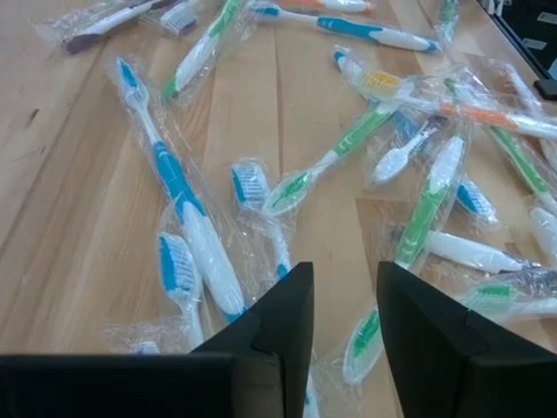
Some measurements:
- camera proximity point (302, 252) vs point (389, 165): point (302, 252)
- distance from camera to point (395, 119): 0.251 meters
- the wrapped toothbrushes near (181, 199) camera distance: 0.189 meters
- distance from point (57, 173) to the wrapped toothbrushes near (181, 199): 0.065 meters
- 3D distance between point (500, 345) and point (555, 309): 0.148 meters
